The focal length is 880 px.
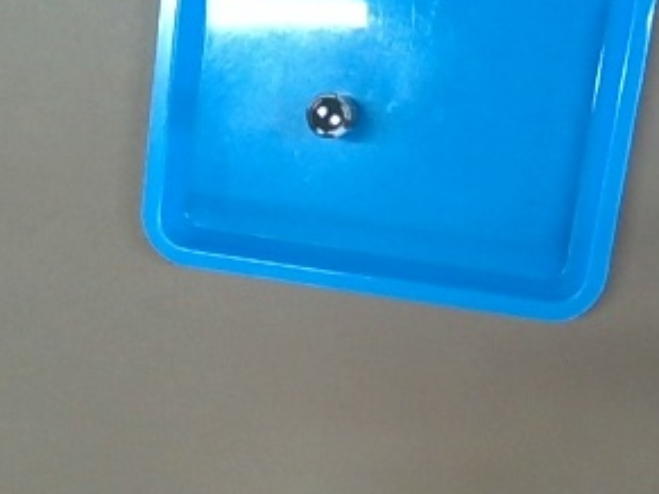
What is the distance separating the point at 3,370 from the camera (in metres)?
0.71

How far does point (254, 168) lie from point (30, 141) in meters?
0.17

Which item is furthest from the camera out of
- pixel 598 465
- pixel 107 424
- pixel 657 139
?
pixel 107 424

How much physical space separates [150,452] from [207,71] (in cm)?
29.7

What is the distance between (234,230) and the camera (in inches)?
26.03

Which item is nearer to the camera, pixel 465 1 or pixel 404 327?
pixel 465 1

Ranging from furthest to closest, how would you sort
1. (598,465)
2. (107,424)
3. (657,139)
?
1. (107,424)
2. (598,465)
3. (657,139)

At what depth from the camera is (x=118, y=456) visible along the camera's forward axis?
27.87 inches

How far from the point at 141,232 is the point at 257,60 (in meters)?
0.16

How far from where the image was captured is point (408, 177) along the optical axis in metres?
0.64

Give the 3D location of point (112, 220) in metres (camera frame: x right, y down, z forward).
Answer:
(-0.161, -0.020, 0.676)

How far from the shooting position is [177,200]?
65.5 centimetres

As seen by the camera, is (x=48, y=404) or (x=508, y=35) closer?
(x=508, y=35)

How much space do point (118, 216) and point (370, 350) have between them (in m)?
0.21

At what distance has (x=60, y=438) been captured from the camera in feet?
2.34

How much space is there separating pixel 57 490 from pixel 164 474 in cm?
8.8

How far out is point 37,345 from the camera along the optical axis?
2.300 ft

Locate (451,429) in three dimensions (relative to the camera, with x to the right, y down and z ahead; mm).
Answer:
(94, 139, 666)

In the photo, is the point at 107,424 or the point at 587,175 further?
the point at 107,424

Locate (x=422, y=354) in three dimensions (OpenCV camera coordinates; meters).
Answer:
(0.071, 0.081, 0.659)

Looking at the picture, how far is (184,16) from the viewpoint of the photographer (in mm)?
621

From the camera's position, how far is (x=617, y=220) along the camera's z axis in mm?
595

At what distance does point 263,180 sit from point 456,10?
0.608ft
